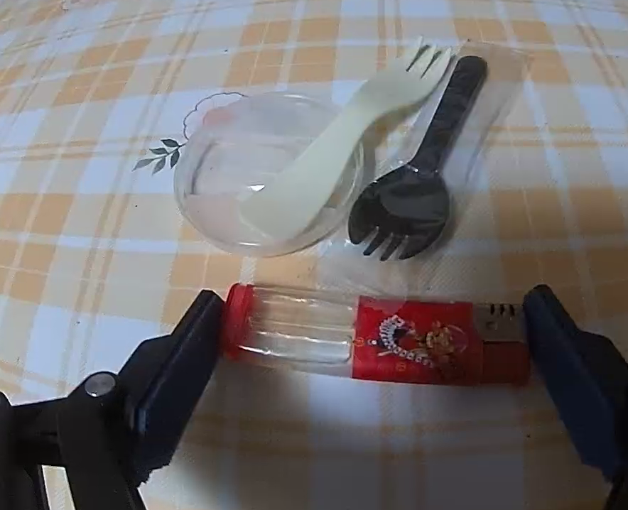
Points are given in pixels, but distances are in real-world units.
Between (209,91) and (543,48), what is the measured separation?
0.507 ft

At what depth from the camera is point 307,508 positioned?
103mm

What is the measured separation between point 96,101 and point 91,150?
3.4 centimetres

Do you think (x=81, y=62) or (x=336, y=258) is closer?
(x=336, y=258)

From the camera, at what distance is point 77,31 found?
0.231 metres

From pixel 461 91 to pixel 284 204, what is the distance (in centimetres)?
8.4

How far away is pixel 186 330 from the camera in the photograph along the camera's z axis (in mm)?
103

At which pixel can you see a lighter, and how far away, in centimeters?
(411, 341), 10.9 centimeters

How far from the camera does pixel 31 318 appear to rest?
0.459 feet

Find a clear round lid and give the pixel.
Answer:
(232, 181)

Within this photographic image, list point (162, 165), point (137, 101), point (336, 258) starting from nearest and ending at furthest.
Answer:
point (336, 258)
point (162, 165)
point (137, 101)

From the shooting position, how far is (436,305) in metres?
0.113

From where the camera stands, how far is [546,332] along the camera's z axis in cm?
9.5

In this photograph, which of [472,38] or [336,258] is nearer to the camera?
[336,258]

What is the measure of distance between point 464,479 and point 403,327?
0.046 meters

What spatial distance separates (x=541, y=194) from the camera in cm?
13.3

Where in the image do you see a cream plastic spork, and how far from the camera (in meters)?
[332, 146], 0.147 meters

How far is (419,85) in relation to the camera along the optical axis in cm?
16.2

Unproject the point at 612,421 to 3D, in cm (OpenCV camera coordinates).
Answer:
(5.2, 3.3, 6.2)

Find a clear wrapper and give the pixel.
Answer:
(417, 181)

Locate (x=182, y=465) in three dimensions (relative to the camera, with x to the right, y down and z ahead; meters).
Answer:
(-0.039, 0.061, 0.112)

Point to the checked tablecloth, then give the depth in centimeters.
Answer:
[623, 152], 13.4 centimeters
